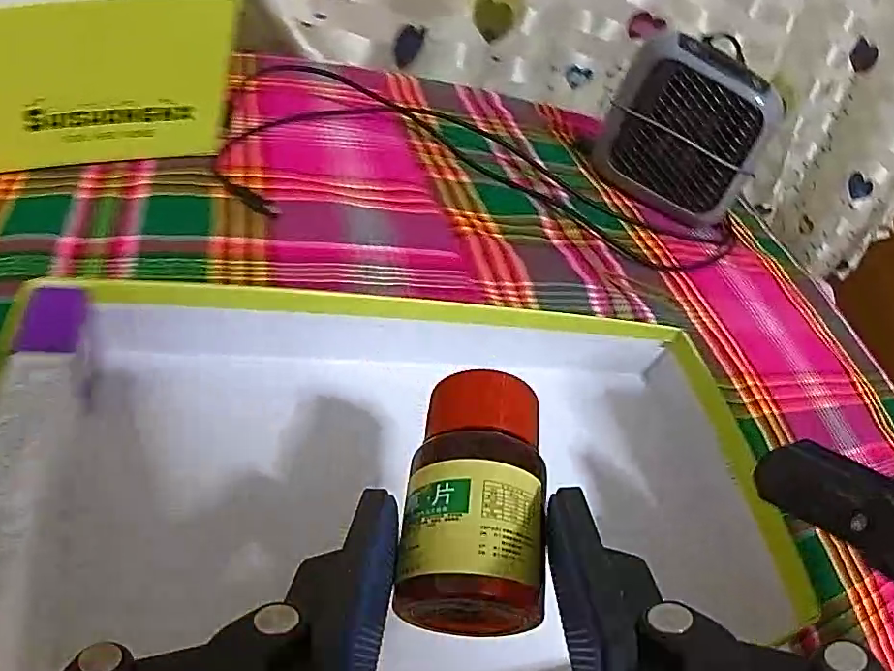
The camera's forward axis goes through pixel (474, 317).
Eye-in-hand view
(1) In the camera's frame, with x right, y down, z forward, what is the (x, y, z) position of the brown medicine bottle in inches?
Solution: (0.0, 1.5, 4.2)
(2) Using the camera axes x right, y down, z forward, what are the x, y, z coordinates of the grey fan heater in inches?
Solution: (6.1, -6.4, 15.5)
